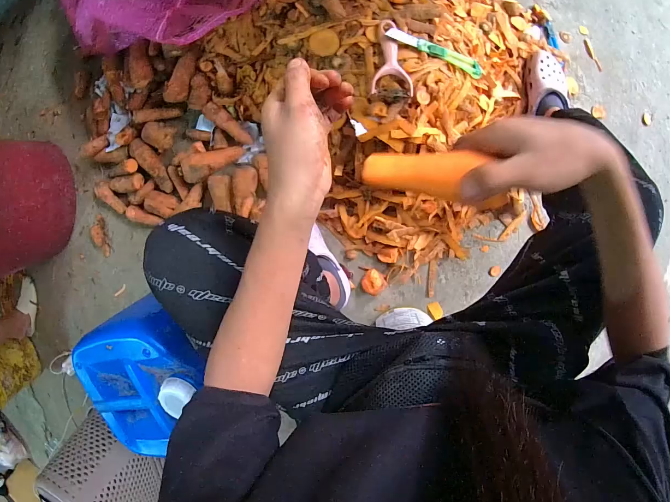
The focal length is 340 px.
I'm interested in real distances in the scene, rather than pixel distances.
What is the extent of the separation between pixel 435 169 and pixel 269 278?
0.512 ft

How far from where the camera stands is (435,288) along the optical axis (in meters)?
0.719

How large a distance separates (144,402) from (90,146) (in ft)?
2.035

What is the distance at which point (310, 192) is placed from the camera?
25.4cm

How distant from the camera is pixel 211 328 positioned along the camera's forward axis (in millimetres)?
313

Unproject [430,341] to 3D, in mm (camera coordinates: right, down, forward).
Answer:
(103, 94, 337)

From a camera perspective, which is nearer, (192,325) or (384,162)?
(384,162)

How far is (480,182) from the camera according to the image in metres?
0.205

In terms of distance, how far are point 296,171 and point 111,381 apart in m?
0.531

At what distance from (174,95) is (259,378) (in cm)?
58.4

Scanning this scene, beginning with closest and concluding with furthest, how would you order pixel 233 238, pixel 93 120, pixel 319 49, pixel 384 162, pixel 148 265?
pixel 384 162
pixel 148 265
pixel 233 238
pixel 319 49
pixel 93 120

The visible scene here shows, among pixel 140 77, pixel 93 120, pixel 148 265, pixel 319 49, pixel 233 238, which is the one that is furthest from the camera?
pixel 93 120

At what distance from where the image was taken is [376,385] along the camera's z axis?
32.7 centimetres

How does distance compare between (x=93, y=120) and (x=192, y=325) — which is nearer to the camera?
(x=192, y=325)

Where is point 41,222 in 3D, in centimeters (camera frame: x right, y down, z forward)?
(-77.6, -8.6, 63.6)

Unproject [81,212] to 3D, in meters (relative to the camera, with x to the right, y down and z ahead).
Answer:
(-0.707, -0.116, 0.743)

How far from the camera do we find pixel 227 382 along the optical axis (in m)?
0.280

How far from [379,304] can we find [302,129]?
557 mm

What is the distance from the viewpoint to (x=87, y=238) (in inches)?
30.03

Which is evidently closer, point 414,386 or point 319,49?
point 414,386

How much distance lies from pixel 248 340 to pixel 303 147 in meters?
0.168

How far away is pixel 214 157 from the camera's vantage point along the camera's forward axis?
0.644m

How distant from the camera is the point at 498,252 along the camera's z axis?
0.685 meters
